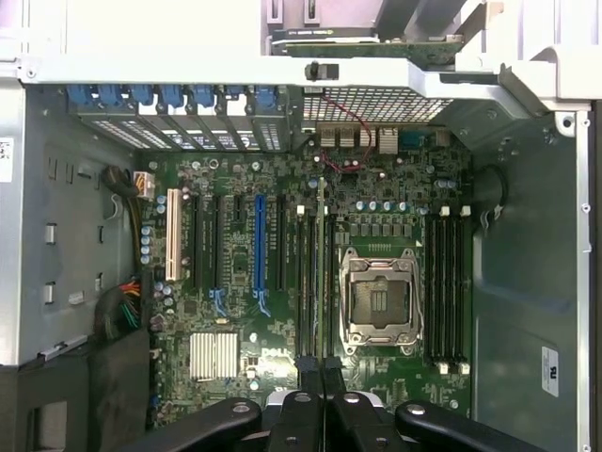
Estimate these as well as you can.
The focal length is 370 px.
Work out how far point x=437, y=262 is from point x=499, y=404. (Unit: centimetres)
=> 13 cm or so.
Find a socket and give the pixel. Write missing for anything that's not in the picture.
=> x=379, y=298
